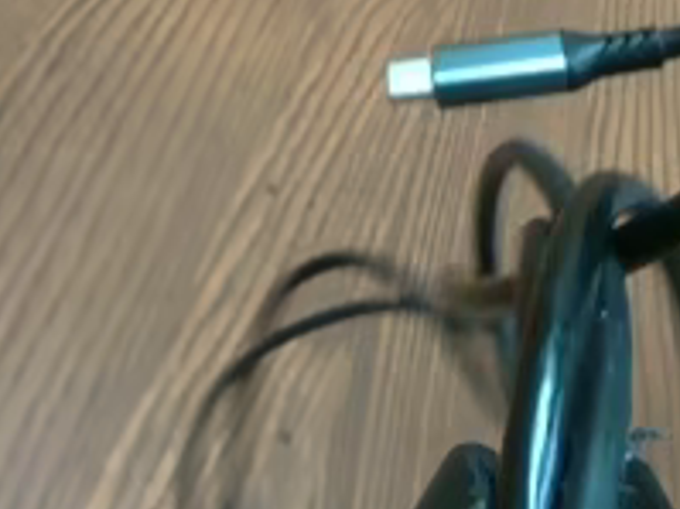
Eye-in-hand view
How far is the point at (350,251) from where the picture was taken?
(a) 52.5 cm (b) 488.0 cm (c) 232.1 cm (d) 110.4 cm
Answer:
a
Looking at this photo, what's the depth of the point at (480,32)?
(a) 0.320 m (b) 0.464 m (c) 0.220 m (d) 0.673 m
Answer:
d
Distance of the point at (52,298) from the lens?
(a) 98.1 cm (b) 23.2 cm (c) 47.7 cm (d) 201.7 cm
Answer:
c
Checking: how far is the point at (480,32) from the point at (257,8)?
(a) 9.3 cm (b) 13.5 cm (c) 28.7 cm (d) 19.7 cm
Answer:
b
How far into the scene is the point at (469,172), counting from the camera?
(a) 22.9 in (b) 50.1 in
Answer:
a
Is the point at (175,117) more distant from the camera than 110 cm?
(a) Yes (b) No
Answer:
b
